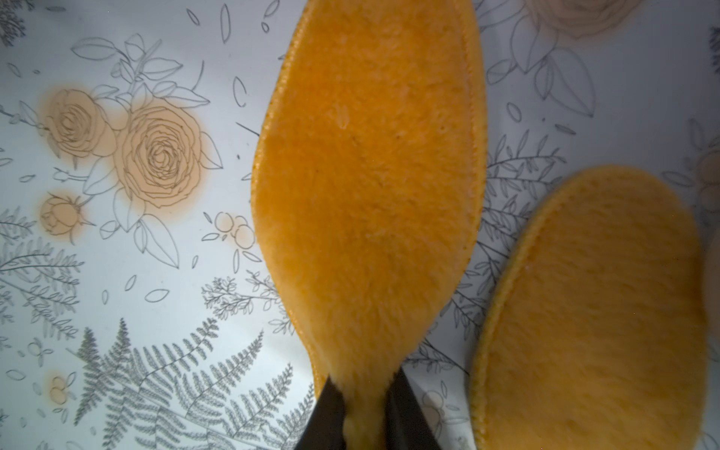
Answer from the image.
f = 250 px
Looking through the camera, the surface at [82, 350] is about 12 centimetres away.
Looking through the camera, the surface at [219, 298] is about 11 centimetres away.
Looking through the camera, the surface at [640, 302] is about 9 centimetres away.
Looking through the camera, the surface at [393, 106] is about 8 centimetres away.
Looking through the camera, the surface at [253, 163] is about 10 centimetres away.
